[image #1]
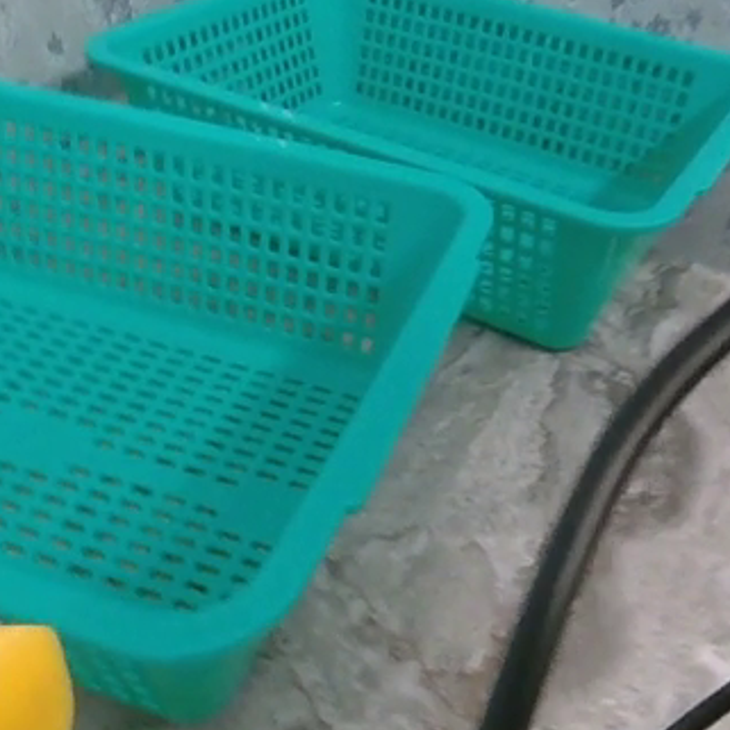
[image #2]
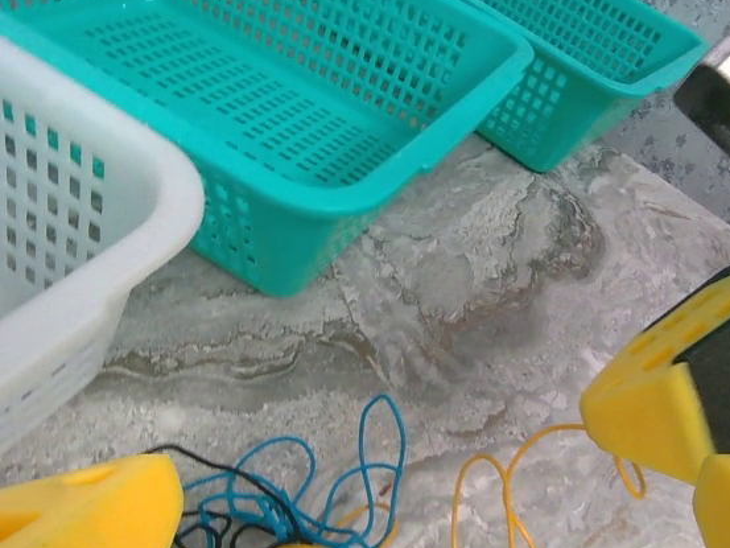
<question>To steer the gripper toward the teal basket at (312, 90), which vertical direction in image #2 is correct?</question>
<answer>Up</answer>
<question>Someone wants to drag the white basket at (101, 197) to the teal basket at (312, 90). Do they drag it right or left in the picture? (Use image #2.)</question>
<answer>Right</answer>
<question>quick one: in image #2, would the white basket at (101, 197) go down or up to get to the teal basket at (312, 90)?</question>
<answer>Up</answer>
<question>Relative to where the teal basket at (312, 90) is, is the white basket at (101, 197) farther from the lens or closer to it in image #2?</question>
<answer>Closer</answer>
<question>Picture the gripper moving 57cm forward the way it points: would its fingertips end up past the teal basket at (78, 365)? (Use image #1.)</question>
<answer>Yep</answer>
